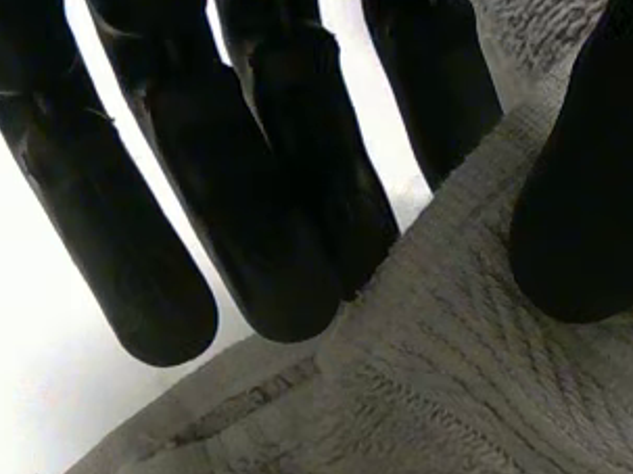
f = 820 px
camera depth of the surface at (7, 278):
246 mm.
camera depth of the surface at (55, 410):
197 mm.
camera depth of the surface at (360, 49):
250 mm.
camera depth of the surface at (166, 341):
122 mm.
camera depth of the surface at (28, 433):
195 mm.
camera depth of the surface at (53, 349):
213 mm.
